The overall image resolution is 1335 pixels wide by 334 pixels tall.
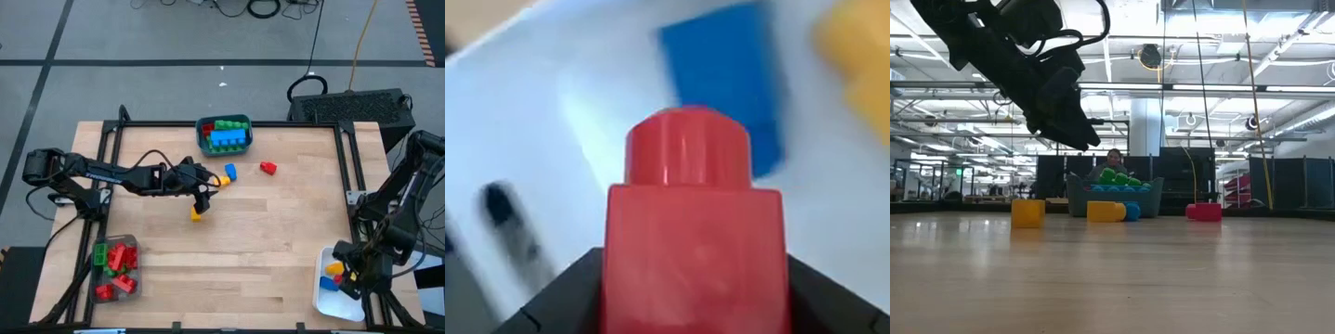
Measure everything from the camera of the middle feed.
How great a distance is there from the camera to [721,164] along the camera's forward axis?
3.64 inches

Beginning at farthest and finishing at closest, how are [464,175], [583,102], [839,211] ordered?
1. [583,102]
2. [839,211]
3. [464,175]

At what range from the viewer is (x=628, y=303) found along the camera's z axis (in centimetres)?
8.0

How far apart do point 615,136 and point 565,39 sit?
4.6 cm

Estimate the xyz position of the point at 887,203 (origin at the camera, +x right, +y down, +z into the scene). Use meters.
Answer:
(0.080, 0.014, 0.190)

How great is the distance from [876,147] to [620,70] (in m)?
0.103

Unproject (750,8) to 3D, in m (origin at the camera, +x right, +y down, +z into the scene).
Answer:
(0.025, -0.049, 0.159)

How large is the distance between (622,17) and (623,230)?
0.136 m

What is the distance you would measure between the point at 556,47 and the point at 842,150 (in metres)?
0.122

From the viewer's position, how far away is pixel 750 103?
0.166m

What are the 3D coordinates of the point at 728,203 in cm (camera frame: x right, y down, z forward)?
(1.0, 0.6, 8.7)

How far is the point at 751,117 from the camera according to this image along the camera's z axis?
6.59 inches

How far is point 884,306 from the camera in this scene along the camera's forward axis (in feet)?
0.669

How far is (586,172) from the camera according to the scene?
230mm

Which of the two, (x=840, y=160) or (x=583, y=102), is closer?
(x=840, y=160)

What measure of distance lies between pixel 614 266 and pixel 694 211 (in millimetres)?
16

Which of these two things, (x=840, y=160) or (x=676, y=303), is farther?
(x=840, y=160)

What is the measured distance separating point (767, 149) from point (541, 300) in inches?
4.41

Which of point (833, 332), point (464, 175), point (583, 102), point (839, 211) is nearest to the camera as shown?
point (833, 332)

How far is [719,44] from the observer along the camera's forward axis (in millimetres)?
163

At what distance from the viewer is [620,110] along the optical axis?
21.7 centimetres

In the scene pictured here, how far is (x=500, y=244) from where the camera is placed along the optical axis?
18.3cm

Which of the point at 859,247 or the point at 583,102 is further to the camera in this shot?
the point at 583,102
